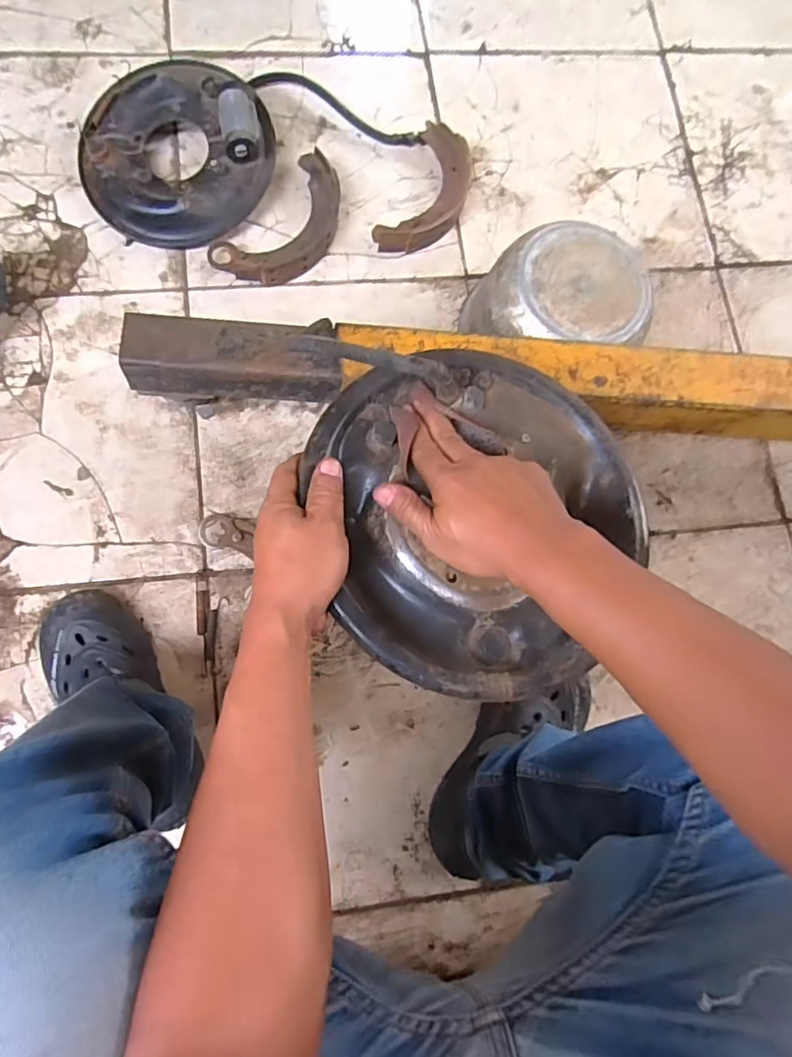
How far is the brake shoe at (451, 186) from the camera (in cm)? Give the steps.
Opposite edges: (445, 124), (380, 252)
True size parallel to the image plane ≈ 21.2 cm
Size in pixels = √((445 − 380)² + (252 − 124)²) = 144 px
Focal length ≈ 570 px
Distance = focal length × true size / size in pixels = 570 × 21.2 / 144 = 83.9 cm
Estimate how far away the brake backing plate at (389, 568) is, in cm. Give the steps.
Opposite edges: (473, 351), (473, 700)
True size parallel to the image plane ≈ 25.9 cm
Size in pixels = 700 − 351 = 349 px
Distance = focal length × true size / size in pixels = 570 × 25.9 / 349 = 42.3 cm
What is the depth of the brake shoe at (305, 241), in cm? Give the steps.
Opposite edges: (217, 269), (328, 160)
True size parallel to the image plane ≈ 22.1 cm
Size in pixels = √((328 − 217)² + (269 − 160)²) = 156 px
Distance = focal length × true size / size in pixels = 570 × 22.1 / 156 = 80.8 cm
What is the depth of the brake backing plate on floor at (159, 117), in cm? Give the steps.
Opposite edges: (78, 155), (275, 155)
True size parallel to the image plane ≈ 27.4 cm
Size in pixels = 275 − 78 = 197 px
Distance = focal length × true size / size in pixels = 570 × 27.4 / 197 = 79.3 cm
